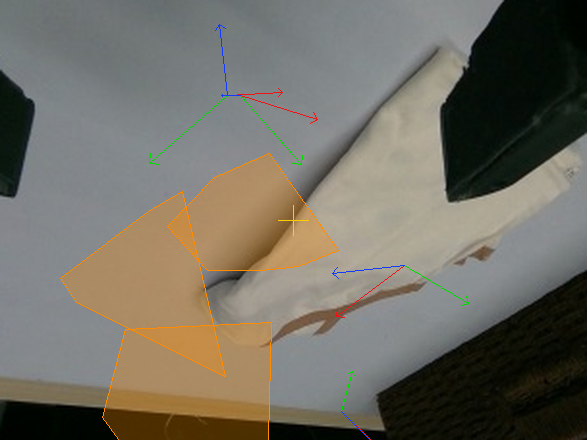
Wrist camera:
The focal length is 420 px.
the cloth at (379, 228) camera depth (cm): 27
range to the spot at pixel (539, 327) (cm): 39
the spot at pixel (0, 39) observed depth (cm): 16
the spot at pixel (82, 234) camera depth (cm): 24
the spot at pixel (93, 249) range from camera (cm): 25
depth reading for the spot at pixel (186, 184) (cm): 23
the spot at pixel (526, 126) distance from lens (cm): 6
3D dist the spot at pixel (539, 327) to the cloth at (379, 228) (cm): 23
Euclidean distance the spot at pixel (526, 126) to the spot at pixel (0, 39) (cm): 19
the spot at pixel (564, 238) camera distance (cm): 34
